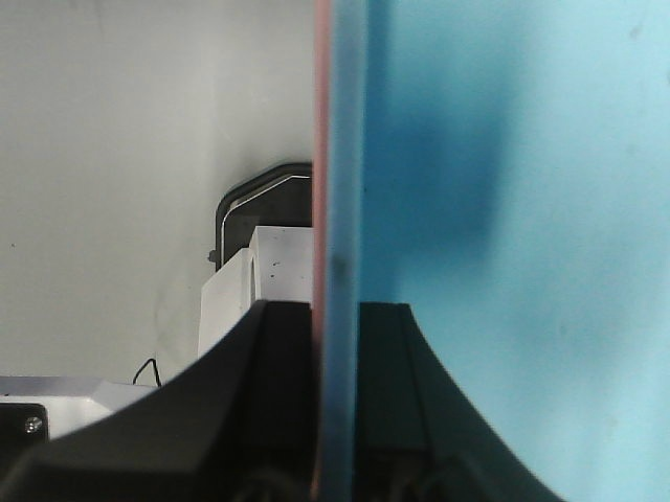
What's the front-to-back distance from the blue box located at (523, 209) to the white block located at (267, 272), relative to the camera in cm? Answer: 80.7 centimetres
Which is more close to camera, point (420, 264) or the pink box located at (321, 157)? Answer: the pink box located at (321, 157)
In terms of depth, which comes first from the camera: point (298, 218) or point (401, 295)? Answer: point (401, 295)
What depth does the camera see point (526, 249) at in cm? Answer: 17.0 centimetres
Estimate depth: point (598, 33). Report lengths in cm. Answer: 16.2 centimetres
